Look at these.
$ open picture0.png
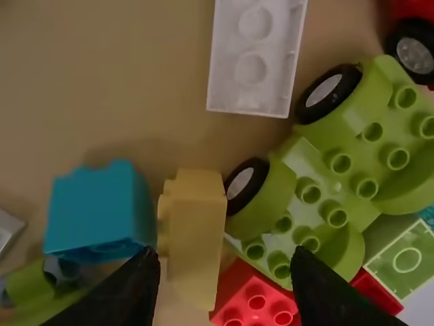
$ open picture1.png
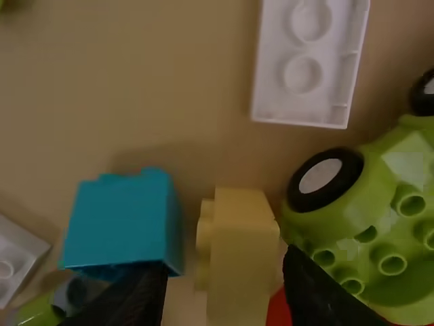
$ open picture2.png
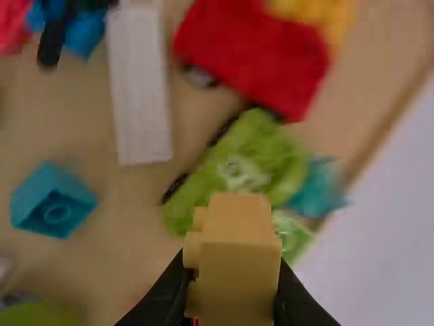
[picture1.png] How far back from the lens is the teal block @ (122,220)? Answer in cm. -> Roughly 8.2 centimetres.
